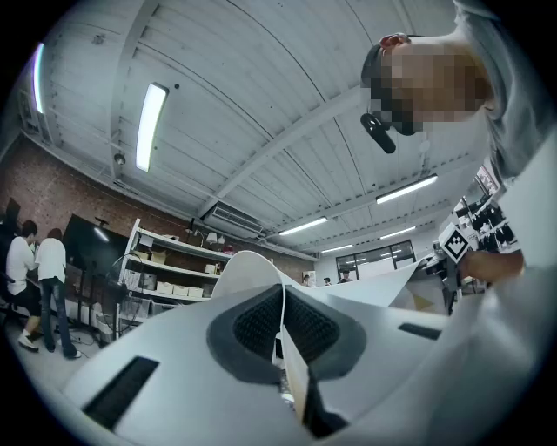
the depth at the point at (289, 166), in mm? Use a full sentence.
The distance between the lens and the point at (289, 166) is 1898 mm.
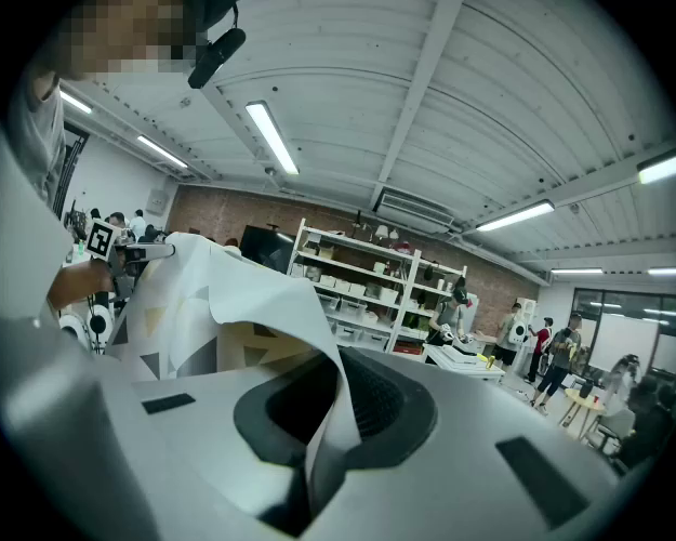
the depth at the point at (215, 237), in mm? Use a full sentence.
The distance between the lens and the point at (215, 237) is 3415 mm.
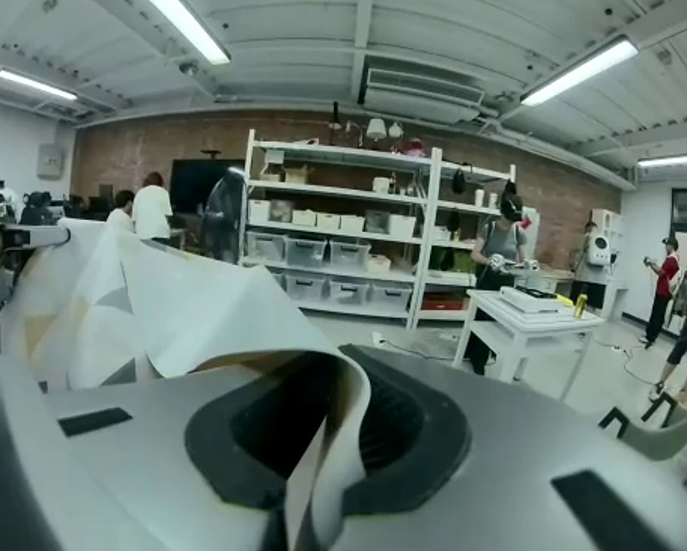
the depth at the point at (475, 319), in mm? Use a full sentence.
The distance between the lens and the point at (475, 319) is 1650 mm.
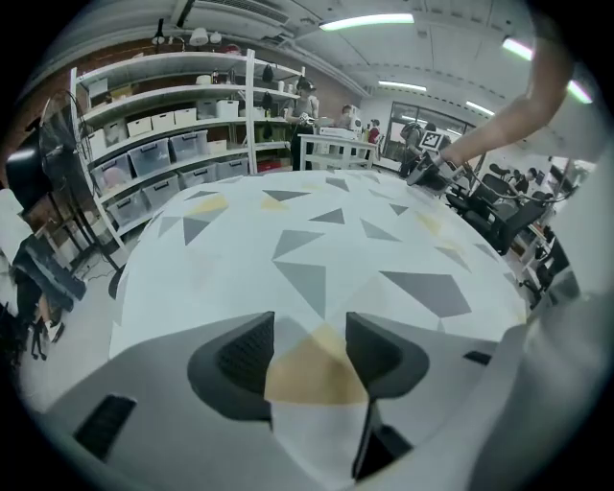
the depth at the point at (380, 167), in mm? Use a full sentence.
The distance between the lens and the point at (380, 167) is 4846 mm.
